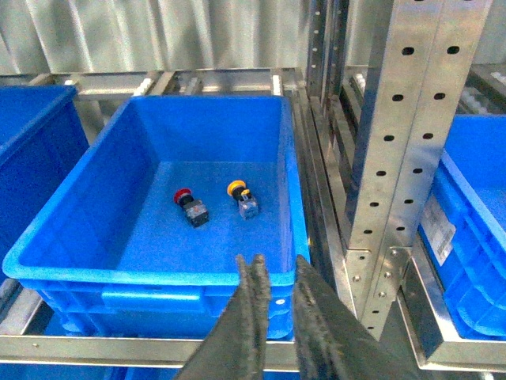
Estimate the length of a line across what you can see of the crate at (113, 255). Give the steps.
Real size ≈ 33.1 cm
Opposite edges: (38, 215), (302, 217)
Size in pixels = √((302 - 38)² + (217 - 215)²) = 264 px
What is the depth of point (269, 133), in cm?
72.1
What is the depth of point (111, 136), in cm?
57.6
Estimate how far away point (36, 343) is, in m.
0.435
